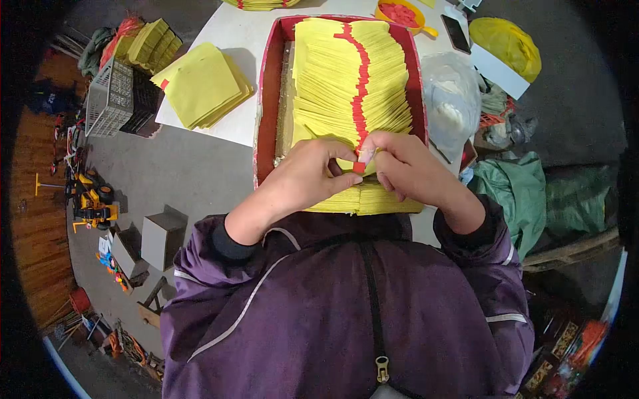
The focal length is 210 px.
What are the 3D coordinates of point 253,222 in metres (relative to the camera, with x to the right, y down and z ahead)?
(-0.075, 0.026, 0.211)

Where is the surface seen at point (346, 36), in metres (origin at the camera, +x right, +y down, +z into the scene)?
(0.041, -0.283, 0.272)

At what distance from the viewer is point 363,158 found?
25.4 centimetres

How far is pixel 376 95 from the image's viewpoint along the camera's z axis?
0.898ft

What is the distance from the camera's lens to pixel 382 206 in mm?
286

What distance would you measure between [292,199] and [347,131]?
0.440ft

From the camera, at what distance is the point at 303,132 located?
0.287 meters

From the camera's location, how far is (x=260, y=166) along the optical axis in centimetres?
32.4

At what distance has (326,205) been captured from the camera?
0.274m

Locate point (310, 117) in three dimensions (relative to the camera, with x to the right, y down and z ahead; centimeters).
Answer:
(-1.8, -11.7, 27.7)

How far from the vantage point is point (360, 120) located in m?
0.279

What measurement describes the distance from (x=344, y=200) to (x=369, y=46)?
0.267 m

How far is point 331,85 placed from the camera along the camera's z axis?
273 mm

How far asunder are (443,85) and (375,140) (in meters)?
0.374

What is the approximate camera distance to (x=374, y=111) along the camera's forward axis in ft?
0.906

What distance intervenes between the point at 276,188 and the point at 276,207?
0.067 ft
